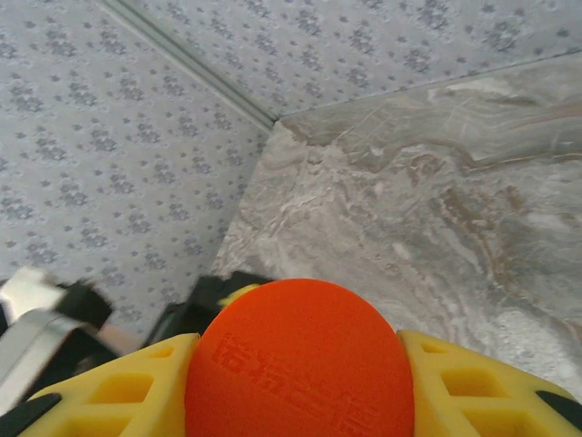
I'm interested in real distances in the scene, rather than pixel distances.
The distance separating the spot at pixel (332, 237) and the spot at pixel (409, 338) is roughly 464 mm.
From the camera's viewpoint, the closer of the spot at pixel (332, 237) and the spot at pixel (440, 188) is the spot at pixel (440, 188).
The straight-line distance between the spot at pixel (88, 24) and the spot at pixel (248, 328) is 771 mm.
